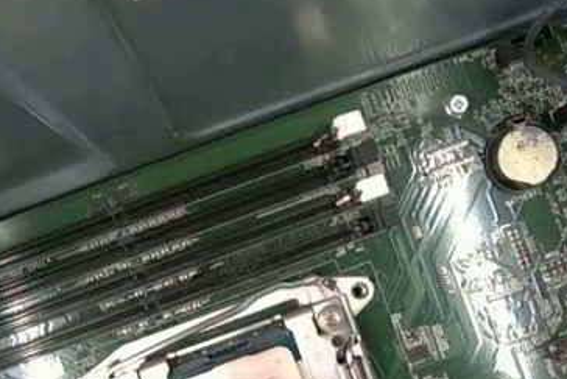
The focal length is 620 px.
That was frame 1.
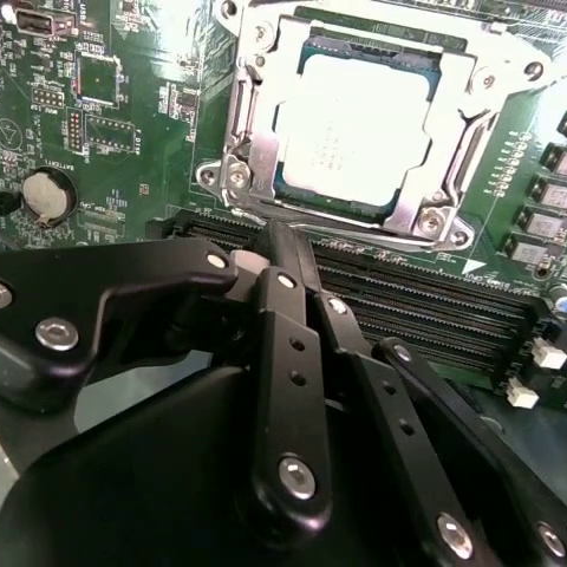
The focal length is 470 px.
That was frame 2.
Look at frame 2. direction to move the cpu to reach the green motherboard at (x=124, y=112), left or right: left
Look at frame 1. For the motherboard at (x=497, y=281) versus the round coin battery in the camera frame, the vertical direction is down.
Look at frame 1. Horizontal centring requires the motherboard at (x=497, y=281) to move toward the left.
